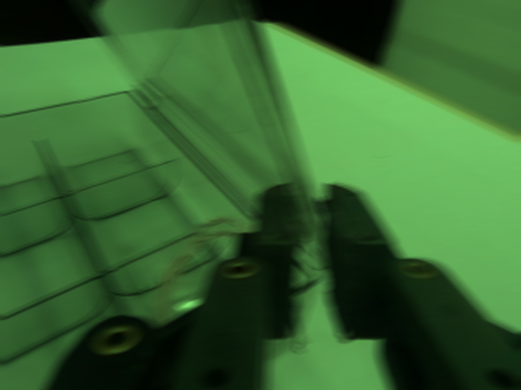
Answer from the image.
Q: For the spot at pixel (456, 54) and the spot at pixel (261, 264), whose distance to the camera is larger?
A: Probably the spot at pixel (456, 54).
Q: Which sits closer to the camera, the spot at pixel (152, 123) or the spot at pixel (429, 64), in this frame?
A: The spot at pixel (152, 123) is closest.
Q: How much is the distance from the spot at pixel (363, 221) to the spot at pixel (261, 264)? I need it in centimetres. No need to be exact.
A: Roughly 3 centimetres in a straight line.
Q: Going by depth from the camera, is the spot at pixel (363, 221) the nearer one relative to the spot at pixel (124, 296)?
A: yep
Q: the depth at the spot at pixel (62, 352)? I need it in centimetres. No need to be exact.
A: Its depth is about 15 centimetres.
